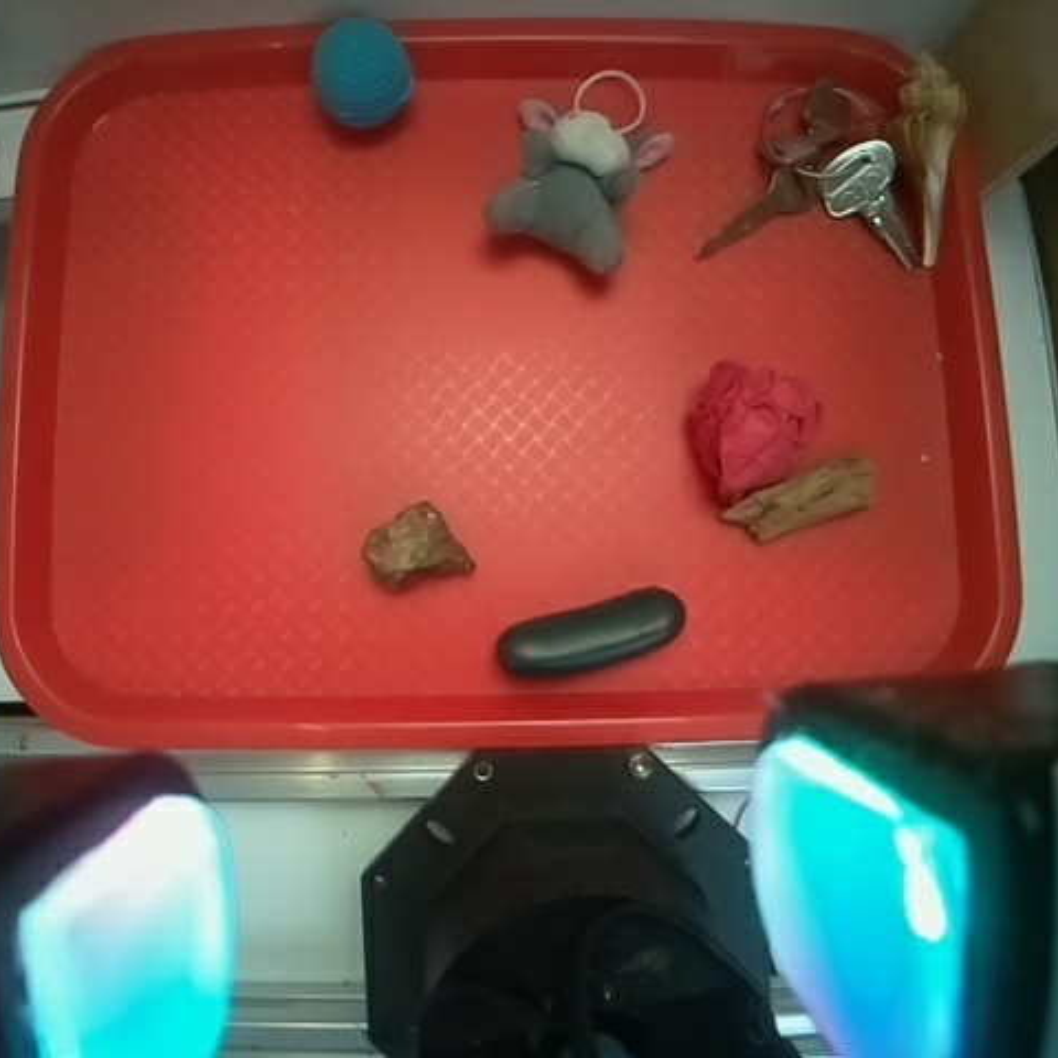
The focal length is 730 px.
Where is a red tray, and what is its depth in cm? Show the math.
Position in the image: (225, 441)
Endpoints: (1, 392), (1000, 376)
Size in the image = √((1000 − 1)² + (392 − 376)²) = 999 px
True size ≈ 41.2 cm
Depth = focal length × true size ÷ size in the image = 730 × 41.2 ÷ 999 = 30.1 cm
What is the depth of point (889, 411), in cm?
30.5
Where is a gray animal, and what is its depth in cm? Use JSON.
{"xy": [574, 190], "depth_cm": 27.8}
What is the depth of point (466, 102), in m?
0.309
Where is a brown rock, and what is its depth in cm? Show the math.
Position in the image: (419, 547)
Endpoints: (375, 578), (452, 532)
Size in the image = √((452 − 375)² + (578 − 532)²) = 90 px
True size ≈ 3.5 cm
Depth = focal length × true size ÷ size in the image = 730 × 3.5 ÷ 90 = 28.4 cm
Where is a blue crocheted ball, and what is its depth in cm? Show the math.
Position in the image: (364, 71)
Endpoints: (311, 74), (413, 74)
Size in the image = 413 − 311 = 102 px
True size ≈ 4.1 cm
Depth = focal length × true size ÷ size in the image = 730 × 4.1 ÷ 102 = 29.3 cm
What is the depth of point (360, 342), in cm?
30.0
